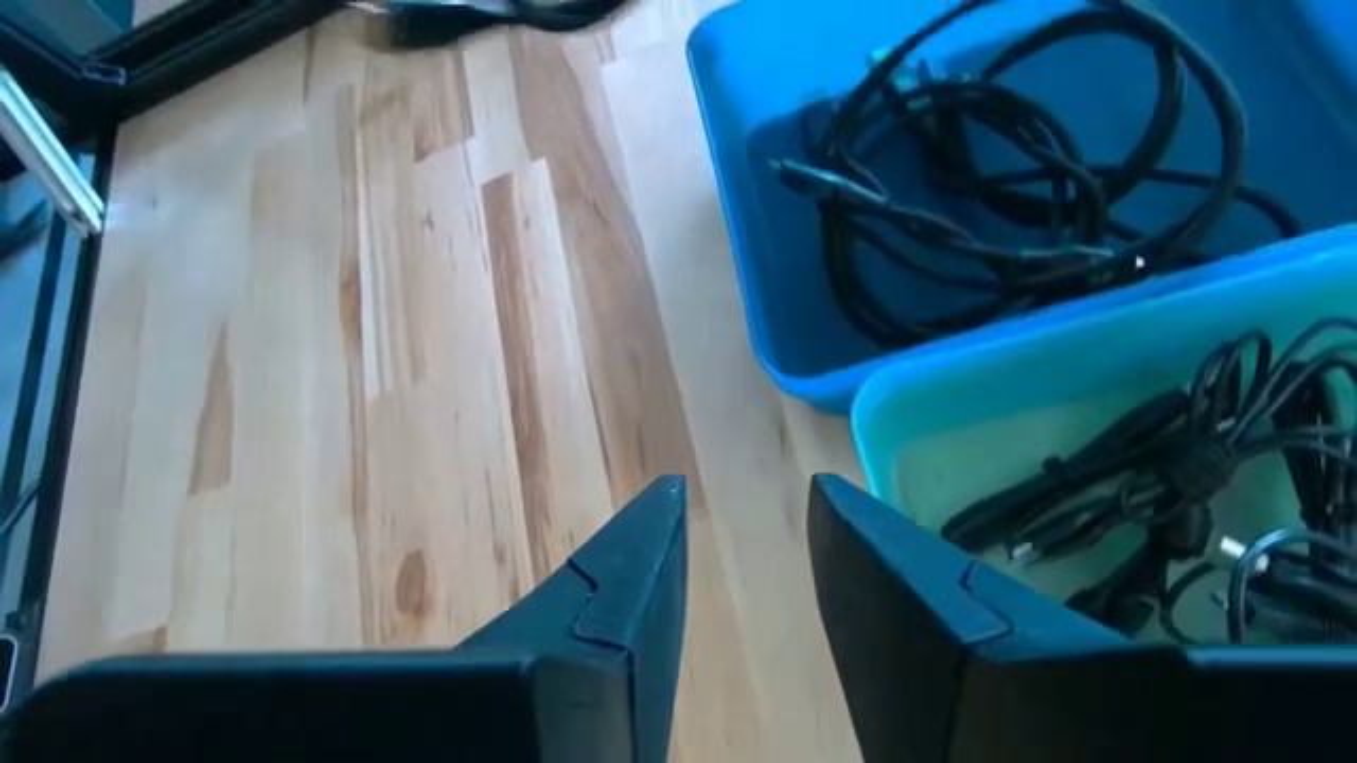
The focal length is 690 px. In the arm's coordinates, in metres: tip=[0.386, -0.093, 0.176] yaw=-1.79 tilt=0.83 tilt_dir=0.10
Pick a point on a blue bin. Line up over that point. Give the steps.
Blue bin: pixel (779, 51)
Where the gripper would land: (872, 610)
Offset right in the picture ≈ -0.016 m
Offset up in the picture ≈ 0.269 m
Picture right, in the arm's axes = (cos(yaw), sin(yaw)) = (cos(-1.79), sin(-1.79)) = (-0.217, -0.976)
Picture up, in the arm's axes = (-sin(yaw), cos(yaw)) = (0.976, -0.217)
Move = offset right × picture right + offset up × picture up = -0.016 × (-0.217, -0.976) + 0.269 × (0.976, -0.217) = (0.266, -0.043) m
Goal = tip + move = (0.386, -0.093) + (0.266, -0.043) = (0.652, -0.136) m
Length of the move = √(0.266² + (-0.043)²) = 0.269 m
Lined up to begin with (within 0.02 m)? 0.269 ≥ 0.02, so no
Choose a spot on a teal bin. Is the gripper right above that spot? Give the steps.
Teal bin: pixel (982, 410)
Where the gripper would land: (872, 610)
Offset right in the picture ≈ 0.050 m
Offset up in the picture ≈ 0.073 m
Picture right, in the arm's axes = (cos(yaw), sin(yaw)) = (cos(-1.79), sin(-1.79)) = (-0.217, -0.976)
Picture up, in the arm's axes = (-sin(yaw), cos(yaw)) = (0.976, -0.217)
Move = offset right × picture right + offset up × picture up = 0.050 × (-0.217, -0.976) + 0.073 × (0.976, -0.217) = (0.060, -0.065) m
Goal = tip + move = (0.386, -0.093) + (0.060, -0.065) = (0.446, -0.158) m
Length of the move = √(0.060² + (-0.065)²) = 0.088 m
Lined up (within 0.02 m)? 0.088 ≥ 0.02, so no
